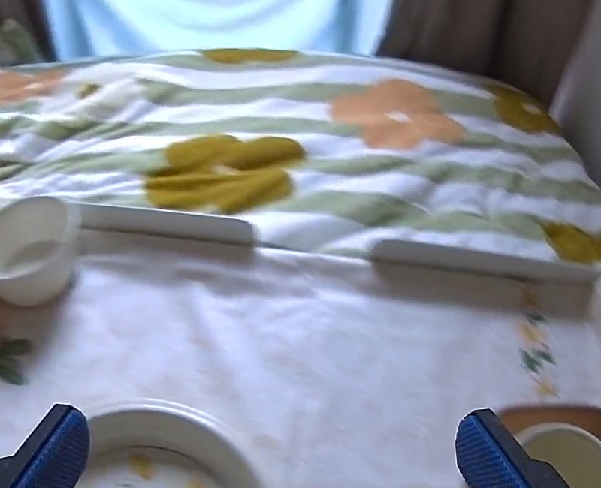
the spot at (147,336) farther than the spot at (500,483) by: 27.9 cm
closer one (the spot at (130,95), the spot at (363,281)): the spot at (363,281)
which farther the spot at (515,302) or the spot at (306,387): the spot at (515,302)
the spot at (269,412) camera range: 32.0 cm
